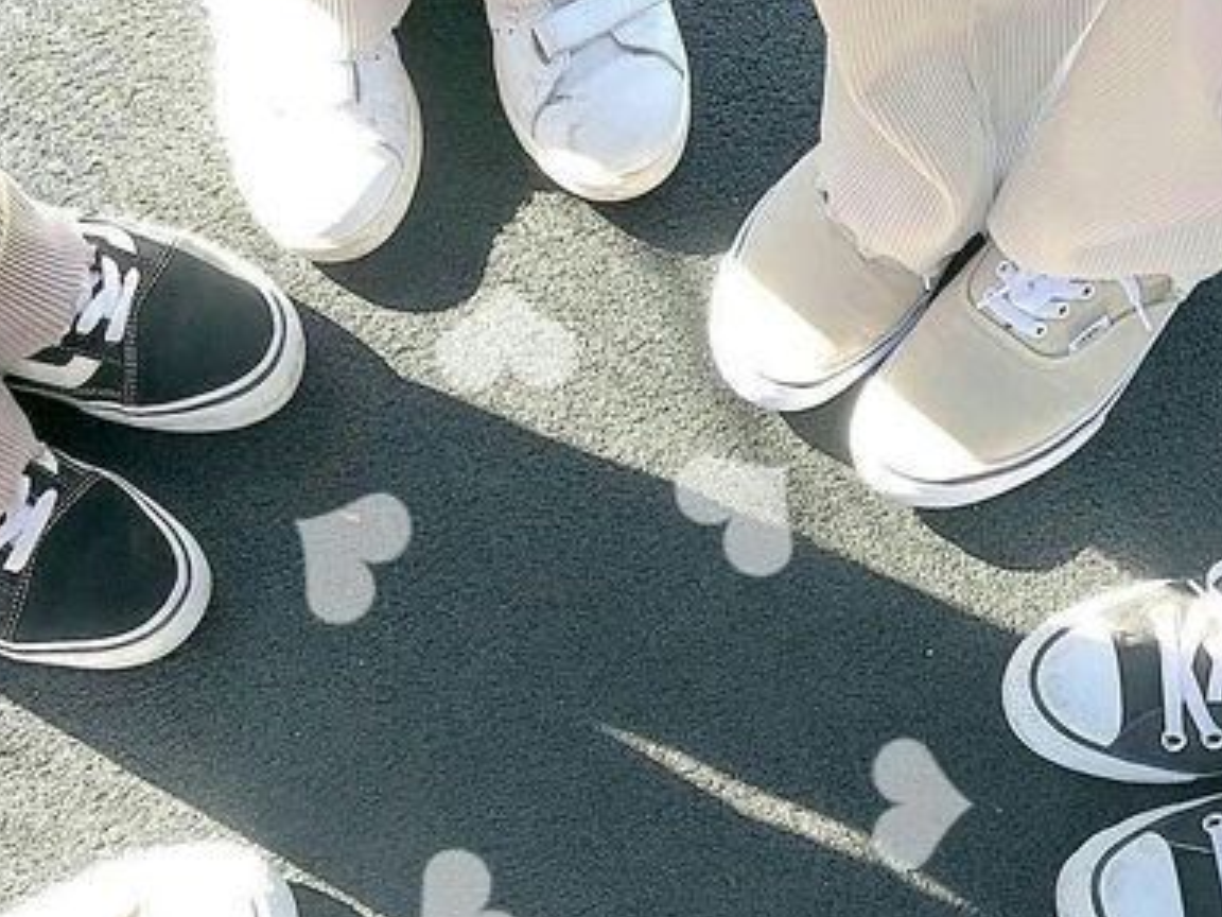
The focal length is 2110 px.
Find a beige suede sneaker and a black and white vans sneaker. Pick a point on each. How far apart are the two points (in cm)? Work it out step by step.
Beige suede sneaker: pixel (1004, 380), depth ≈ 102.4 cm
Black and white vans sneaker: pixel (1198, 682), depth ≈ 102.1 cm
Gap across the image ≈ 17.4 cm
Depth gap = 102.4 − 102.1 = 0.3 cm
Straight-line distance = √(gap across the image² + depth gap²) = √(17.4² + 0.3²) = 17.4 cm
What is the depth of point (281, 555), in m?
1.06
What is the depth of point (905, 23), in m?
0.84
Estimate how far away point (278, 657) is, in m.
1.05
